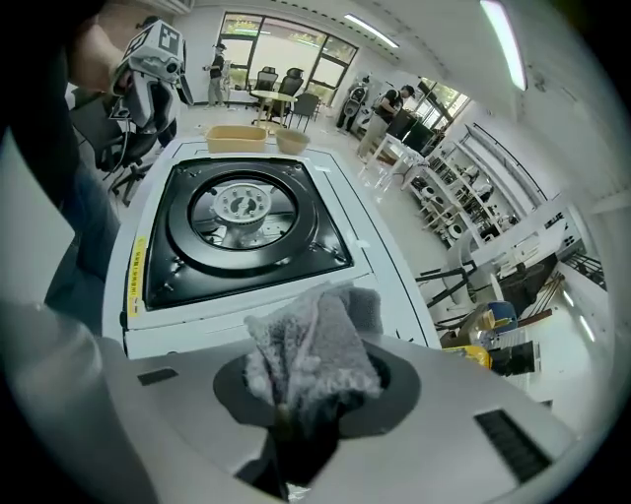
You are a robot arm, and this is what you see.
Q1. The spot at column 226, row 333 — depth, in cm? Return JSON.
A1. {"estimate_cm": 10.5}

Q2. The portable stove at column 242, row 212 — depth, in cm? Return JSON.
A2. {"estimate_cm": 16.5}

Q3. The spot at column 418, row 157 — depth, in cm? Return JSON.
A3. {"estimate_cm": 201.1}

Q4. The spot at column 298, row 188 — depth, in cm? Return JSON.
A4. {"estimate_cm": 20.8}

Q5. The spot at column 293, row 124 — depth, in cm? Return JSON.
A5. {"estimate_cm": 265.1}

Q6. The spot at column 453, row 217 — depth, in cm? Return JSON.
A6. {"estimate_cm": 203.3}

